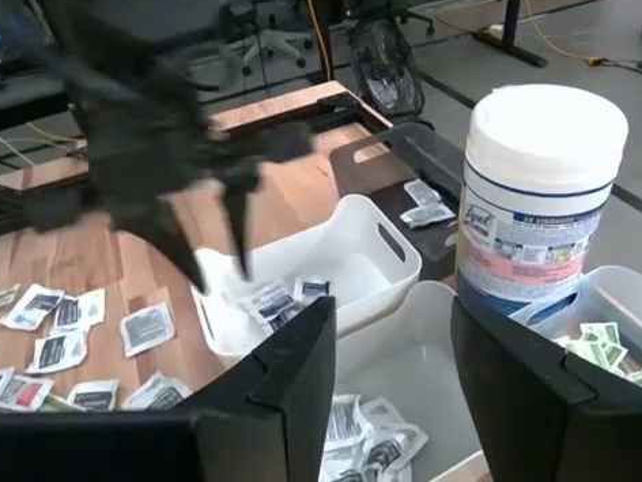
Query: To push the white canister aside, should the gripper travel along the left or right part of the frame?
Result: right
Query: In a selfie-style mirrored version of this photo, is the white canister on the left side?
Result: yes
